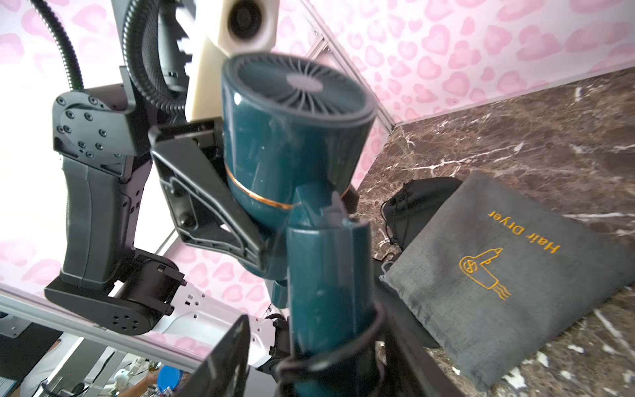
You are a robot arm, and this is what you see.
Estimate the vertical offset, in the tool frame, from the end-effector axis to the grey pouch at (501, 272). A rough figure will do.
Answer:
Down: 15 centimetres.
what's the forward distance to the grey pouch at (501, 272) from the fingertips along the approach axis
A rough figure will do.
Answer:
19 centimetres.
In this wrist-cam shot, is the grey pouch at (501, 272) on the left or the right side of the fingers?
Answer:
Right.
